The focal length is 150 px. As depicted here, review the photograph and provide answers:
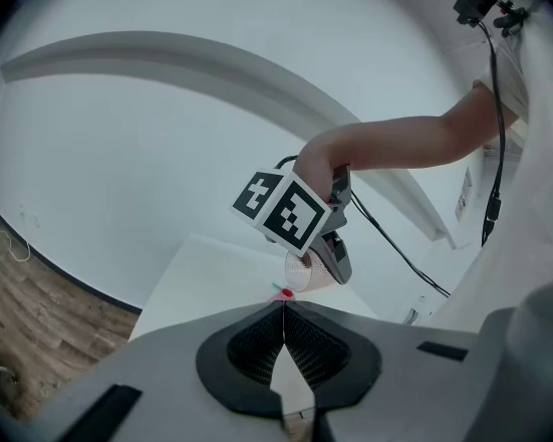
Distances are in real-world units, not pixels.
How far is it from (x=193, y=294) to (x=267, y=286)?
240 millimetres

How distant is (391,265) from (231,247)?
129.9cm

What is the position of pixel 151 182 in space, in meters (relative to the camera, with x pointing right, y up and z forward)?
(-0.560, 0.178, 0.567)

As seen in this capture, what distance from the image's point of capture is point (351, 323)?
6.4cm

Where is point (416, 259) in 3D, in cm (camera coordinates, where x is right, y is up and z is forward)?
(142.8, -38.3, 117.9)

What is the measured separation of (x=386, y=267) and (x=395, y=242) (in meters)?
0.233

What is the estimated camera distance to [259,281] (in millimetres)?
499

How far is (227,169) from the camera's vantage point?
628 millimetres

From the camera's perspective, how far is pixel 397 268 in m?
1.122

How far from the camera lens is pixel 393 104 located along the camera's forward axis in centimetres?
53.8

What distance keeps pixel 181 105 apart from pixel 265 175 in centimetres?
68.6

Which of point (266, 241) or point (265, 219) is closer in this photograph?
point (265, 219)

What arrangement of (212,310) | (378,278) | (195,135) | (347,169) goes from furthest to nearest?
(378,278), (195,135), (212,310), (347,169)

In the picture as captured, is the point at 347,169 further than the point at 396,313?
No

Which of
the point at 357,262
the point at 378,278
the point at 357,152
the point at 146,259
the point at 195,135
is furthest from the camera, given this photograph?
the point at 378,278

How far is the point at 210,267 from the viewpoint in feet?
1.516

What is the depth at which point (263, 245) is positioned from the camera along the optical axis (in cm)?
76.0

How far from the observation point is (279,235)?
14.7 cm

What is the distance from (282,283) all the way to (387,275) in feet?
3.776

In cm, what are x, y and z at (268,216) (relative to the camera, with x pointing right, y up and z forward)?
(-0.7, 0.4, 14.0)

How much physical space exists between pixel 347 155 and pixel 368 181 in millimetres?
769

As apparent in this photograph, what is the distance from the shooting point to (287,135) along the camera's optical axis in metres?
0.641

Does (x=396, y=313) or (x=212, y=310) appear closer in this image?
(x=212, y=310)
